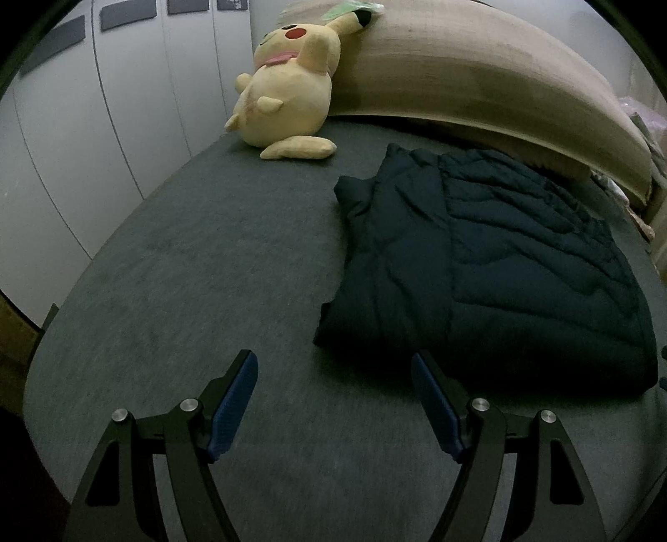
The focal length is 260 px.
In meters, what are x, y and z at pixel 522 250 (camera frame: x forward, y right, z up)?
(0.191, 0.177, 0.034)

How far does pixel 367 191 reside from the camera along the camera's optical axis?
24.2 cm

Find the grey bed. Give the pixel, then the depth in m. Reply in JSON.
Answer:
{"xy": [200, 267], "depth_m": 0.257}

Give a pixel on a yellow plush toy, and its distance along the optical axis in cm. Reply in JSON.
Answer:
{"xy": [288, 96], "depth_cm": 31.4}

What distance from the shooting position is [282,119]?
34.6 cm

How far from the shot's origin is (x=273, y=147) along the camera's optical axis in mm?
381

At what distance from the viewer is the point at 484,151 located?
0.289 meters

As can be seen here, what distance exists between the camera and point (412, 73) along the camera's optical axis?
1.241 ft

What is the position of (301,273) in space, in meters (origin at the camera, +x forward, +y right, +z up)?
(0.250, -0.032, 0.013)

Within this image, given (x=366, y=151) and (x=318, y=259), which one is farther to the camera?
(x=366, y=151)

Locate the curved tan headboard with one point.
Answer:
(479, 79)

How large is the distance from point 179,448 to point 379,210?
0.217 meters

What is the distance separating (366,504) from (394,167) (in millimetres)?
324

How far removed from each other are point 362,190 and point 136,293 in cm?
27.9

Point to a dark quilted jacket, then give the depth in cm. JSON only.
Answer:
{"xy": [492, 267], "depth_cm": 17.8}

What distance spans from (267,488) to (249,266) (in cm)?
20.7

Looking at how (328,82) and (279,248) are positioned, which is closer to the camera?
(279,248)

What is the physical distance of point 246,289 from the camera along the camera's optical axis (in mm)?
240

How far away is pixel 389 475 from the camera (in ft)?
0.460

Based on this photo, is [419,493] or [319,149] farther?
[319,149]

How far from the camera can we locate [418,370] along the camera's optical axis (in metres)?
0.103
